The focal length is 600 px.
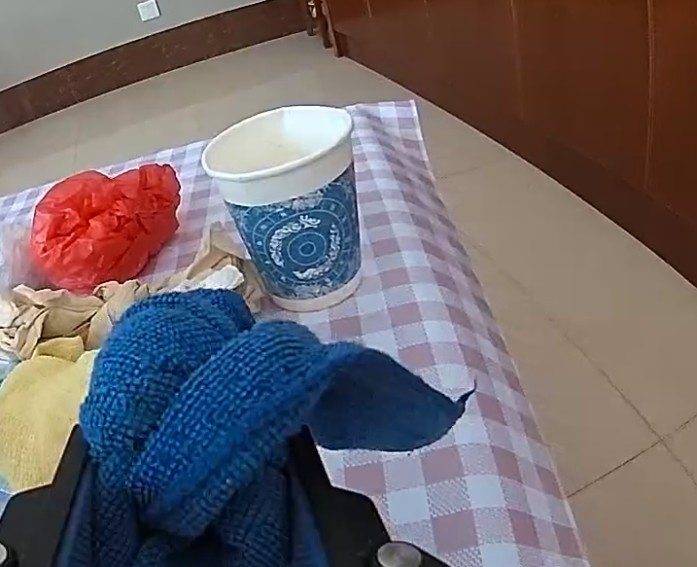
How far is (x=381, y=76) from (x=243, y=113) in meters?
0.49

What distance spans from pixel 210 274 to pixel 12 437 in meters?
0.12

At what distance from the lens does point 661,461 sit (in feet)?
2.26

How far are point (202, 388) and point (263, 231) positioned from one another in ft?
0.58

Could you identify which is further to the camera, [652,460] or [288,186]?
[652,460]

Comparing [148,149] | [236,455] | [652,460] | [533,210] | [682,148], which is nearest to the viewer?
[236,455]

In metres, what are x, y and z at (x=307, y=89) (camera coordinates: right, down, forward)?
(-0.118, -0.650, 1.951)

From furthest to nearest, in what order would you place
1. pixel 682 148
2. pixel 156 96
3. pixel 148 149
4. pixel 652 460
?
pixel 156 96 > pixel 148 149 > pixel 682 148 > pixel 652 460

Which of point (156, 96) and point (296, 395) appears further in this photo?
point (156, 96)

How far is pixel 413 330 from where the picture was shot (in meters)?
0.28

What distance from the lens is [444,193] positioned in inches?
50.18

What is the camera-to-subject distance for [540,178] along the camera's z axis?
1265 mm

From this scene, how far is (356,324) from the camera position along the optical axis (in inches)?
11.33

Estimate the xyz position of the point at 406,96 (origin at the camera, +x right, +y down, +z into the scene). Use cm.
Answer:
(19.5, -55.5, 175.1)

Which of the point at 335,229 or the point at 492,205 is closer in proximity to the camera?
the point at 335,229

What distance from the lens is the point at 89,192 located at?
0.32m

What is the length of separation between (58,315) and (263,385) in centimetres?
21.0

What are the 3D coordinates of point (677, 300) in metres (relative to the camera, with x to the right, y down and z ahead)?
(0.570, 0.026, 0.911)

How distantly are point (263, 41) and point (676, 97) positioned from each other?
2.15 meters

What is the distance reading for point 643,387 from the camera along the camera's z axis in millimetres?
789

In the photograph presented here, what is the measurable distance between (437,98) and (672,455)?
119.9cm

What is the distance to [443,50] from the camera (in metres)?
1.46

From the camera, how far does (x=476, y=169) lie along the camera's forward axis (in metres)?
1.34
